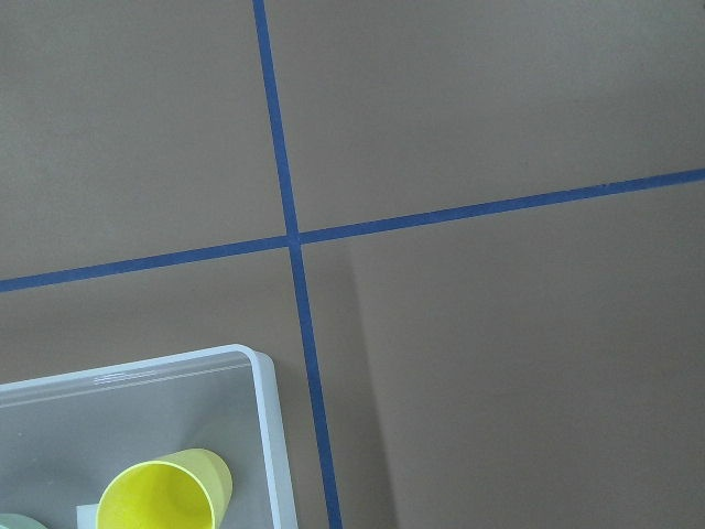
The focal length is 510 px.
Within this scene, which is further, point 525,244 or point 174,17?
point 174,17

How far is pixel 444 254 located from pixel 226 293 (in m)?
0.184

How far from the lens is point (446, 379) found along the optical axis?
0.412m

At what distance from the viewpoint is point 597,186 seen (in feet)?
1.404

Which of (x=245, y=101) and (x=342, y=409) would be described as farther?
(x=245, y=101)

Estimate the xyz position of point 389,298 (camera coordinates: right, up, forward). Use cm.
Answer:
(3.0, -2.5, 42.1)

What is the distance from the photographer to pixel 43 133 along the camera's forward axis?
0.444 metres

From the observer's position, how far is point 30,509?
1.333ft

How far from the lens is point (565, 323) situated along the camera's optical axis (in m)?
0.415

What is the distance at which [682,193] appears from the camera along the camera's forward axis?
1.396 feet

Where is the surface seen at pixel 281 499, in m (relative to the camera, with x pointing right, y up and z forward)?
(-0.046, -0.150, 0.331)

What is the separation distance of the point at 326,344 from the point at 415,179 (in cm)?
15.7

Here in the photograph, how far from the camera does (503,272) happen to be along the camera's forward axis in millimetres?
421

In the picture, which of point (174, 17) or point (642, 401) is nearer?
point (642, 401)

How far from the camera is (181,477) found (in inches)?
15.85

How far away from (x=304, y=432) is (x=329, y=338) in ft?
0.252

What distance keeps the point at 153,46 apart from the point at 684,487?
572 mm

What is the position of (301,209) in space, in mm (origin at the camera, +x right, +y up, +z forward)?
(-44, 49, 431)

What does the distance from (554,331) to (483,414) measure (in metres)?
0.089

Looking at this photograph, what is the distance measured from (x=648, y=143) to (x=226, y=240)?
0.364 metres

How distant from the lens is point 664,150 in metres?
0.430
